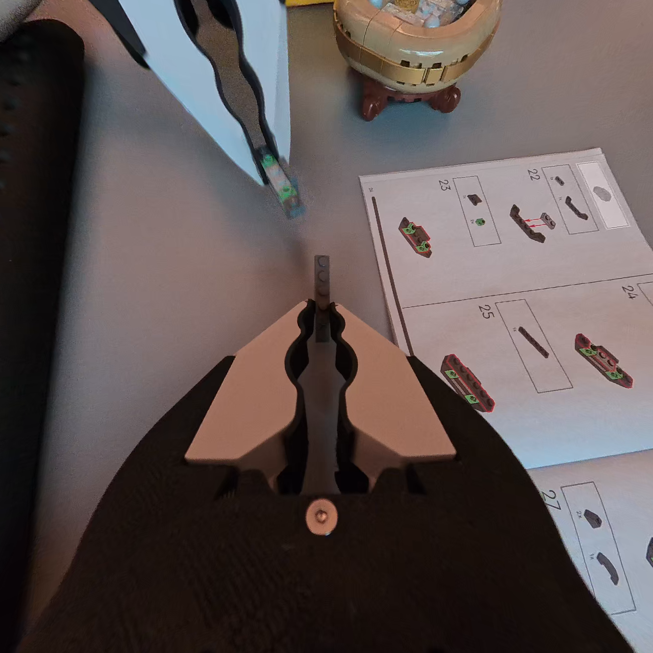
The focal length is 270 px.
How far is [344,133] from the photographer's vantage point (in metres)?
0.203

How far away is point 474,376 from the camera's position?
0.148 meters

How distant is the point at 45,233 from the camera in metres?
0.164

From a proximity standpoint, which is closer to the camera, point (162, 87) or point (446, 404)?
point (446, 404)

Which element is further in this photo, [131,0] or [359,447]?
[131,0]

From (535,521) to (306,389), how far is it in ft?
0.371

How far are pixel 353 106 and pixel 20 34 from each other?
244mm

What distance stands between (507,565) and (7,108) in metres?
0.327

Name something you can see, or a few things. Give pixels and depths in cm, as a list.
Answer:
- thin dark grey plate (322,279): 14.7 cm
- assembly (282,185): 13.7 cm
- black perforated mat (28,247): 15.7 cm
- open instruction booklet (530,300): 16.5 cm

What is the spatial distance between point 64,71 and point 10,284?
6.63 inches

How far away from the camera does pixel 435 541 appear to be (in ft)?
0.154

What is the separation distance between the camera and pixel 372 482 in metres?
0.081

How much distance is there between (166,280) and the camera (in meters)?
0.171

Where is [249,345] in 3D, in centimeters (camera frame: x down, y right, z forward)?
(0.7, -2.8, 10.0)

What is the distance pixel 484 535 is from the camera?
1.88 inches

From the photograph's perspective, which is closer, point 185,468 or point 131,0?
point 185,468

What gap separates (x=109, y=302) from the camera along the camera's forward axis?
0.167 m

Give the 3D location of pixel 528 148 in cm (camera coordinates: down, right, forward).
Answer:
(-12.9, 14.7, 20.0)
